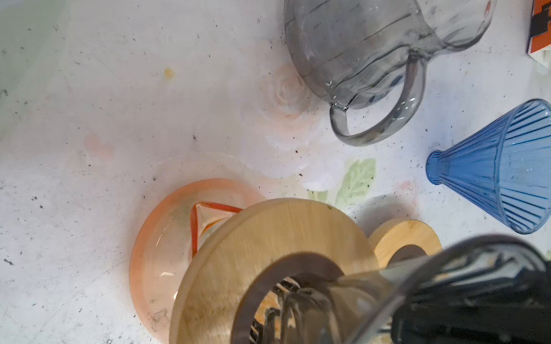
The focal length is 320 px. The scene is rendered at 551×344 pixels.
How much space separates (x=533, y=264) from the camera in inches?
4.06

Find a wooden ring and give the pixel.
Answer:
(231, 267)

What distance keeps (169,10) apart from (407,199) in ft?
0.807

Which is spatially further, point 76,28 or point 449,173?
point 449,173

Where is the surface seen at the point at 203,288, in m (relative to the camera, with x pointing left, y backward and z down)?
(0.026, -0.109, 0.038)

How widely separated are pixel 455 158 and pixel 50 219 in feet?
0.989

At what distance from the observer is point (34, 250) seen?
0.540ft

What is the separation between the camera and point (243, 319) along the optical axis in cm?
11.6

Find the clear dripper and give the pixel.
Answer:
(305, 322)

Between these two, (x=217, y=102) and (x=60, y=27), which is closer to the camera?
(x=60, y=27)

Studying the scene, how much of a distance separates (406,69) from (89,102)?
0.176 metres

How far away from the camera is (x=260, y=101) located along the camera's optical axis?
23.2 cm

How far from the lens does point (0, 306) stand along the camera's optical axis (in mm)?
156

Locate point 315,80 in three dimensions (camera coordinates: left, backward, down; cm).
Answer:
(-2.6, -22.8, -5.7)

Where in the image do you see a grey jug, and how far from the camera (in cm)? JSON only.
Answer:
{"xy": [365, 14], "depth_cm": 18.7}

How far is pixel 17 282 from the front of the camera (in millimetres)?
161

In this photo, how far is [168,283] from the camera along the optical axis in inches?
7.84

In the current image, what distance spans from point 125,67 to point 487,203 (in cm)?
27.1

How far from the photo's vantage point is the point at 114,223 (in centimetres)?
18.4

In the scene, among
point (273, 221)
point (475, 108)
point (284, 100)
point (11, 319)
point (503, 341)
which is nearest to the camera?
point (503, 341)
